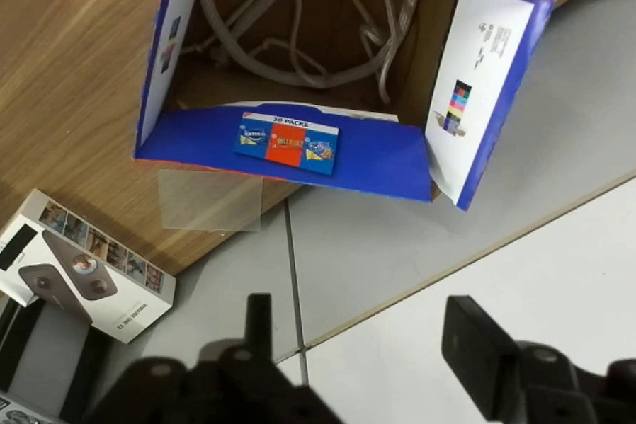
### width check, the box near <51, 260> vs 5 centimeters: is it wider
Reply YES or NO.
YES

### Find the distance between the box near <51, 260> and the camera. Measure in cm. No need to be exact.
roughly 67 centimeters

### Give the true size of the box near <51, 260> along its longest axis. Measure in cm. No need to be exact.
roughly 23 centimeters

